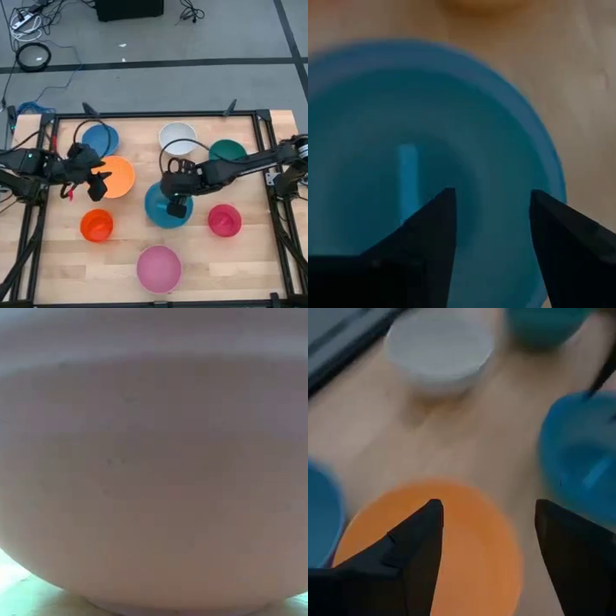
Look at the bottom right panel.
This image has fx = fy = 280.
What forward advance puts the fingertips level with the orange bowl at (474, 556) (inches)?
6.4 inches
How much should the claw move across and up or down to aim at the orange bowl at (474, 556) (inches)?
left by 0.1 inches, down by 5.9 inches
